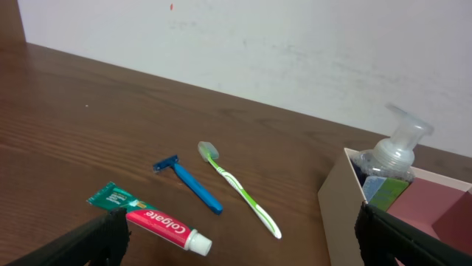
- Approaching the blue razor at (171, 162) to sweep it apart from the soap bottle at (386, 162): come at it from the right or left, in camera terms?
- right
- Would the centre of the photo get closer to the soap bottle at (386, 162) if the soap bottle at (386, 162) were nudged slightly rightward?
- no
- If this image were rotated 180 degrees, which side of the gripper would the blue razor at (171, 162) be on, right or left?
- right
- After a 90-degree counterclockwise rotation of the image, is the toothpaste tube at (112, 198) positioned below or above the green toothbrush at (207, 150)?
- below
- To approach the green toothbrush at (207, 150) from the side facing the toothpaste tube at (112, 198), do I come in from the right or left, in the camera view?
- left
